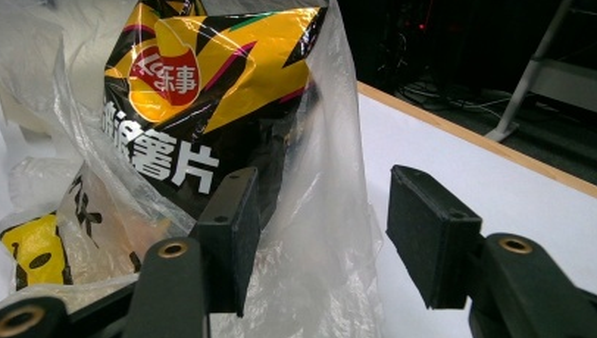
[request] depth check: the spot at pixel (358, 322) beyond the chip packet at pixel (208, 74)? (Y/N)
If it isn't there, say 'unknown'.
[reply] Y.
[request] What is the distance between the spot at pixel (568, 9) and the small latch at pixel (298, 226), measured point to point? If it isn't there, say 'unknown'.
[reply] unknown
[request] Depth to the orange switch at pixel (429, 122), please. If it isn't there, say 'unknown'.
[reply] unknown
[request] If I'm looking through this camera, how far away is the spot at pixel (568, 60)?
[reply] Roughly 1362 millimeters.
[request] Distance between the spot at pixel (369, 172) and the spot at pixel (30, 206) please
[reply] 312 millimeters or so.
